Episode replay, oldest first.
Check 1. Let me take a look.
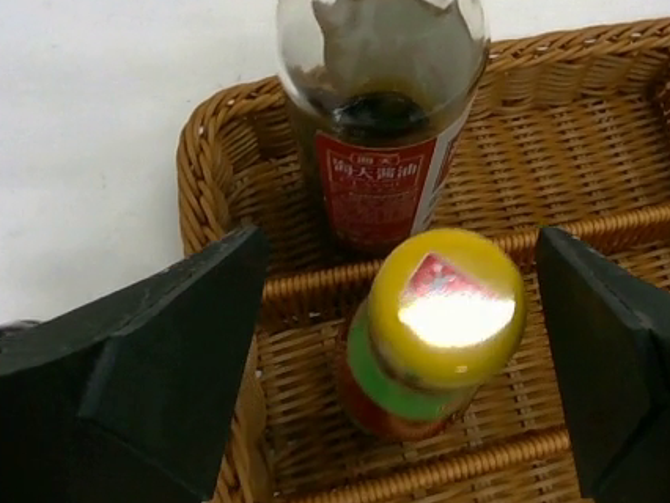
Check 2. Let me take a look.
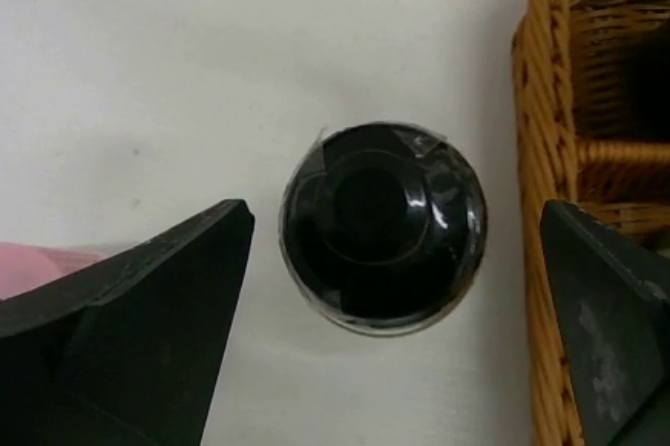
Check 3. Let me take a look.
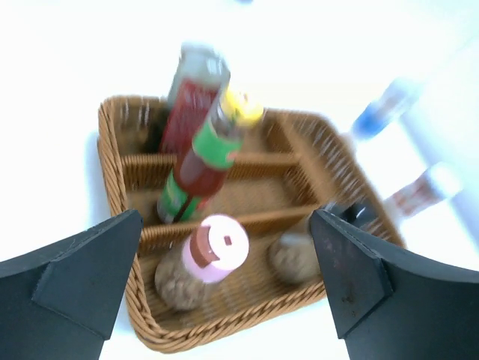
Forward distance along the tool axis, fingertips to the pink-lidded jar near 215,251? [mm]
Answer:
24 millimetres
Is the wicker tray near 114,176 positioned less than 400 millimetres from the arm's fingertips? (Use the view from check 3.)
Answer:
yes
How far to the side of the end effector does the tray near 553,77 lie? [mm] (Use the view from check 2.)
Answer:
58 millimetres to the right
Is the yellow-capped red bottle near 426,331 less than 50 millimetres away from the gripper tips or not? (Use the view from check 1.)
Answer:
yes
